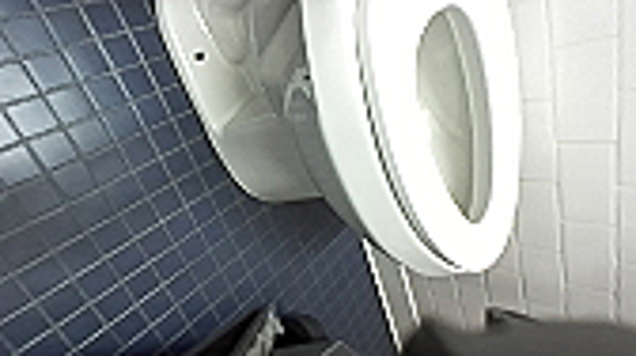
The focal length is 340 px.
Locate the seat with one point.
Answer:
(380, 142)

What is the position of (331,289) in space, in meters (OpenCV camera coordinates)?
(0.051, 0.287, 0.946)

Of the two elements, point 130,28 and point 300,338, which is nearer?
point 130,28

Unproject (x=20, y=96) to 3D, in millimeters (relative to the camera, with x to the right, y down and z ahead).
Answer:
(-408, -126, 470)

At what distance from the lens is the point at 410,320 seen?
1079mm

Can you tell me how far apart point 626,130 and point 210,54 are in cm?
72.1

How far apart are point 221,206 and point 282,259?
0.214 meters

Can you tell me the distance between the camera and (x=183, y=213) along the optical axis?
25.24 inches

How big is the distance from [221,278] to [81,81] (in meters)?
0.431

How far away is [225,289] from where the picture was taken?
2.325 ft

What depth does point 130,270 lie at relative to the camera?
22.76 inches

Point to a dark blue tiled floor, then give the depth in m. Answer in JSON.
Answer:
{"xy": [85, 191], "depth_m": 0.527}

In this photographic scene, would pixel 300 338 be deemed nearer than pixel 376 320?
Yes

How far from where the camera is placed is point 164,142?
61.4 centimetres

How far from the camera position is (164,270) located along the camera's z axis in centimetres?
62.0

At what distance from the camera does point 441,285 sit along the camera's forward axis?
93.4cm

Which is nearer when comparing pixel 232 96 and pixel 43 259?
pixel 43 259

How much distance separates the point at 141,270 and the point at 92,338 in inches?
4.82

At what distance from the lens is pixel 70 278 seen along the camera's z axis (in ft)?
1.690
